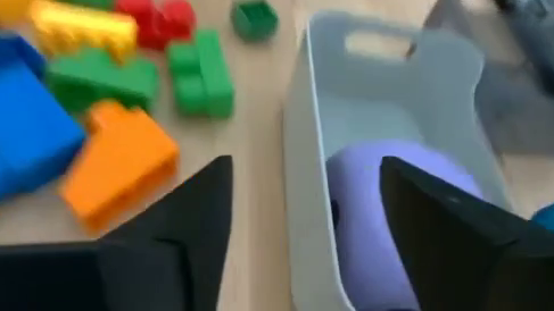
The distance of the orange brick near (125, 165) from the green brick near (87, 78) is about 66 mm.
Measured across, the orange brick near (125, 165) comes to 61 mm.
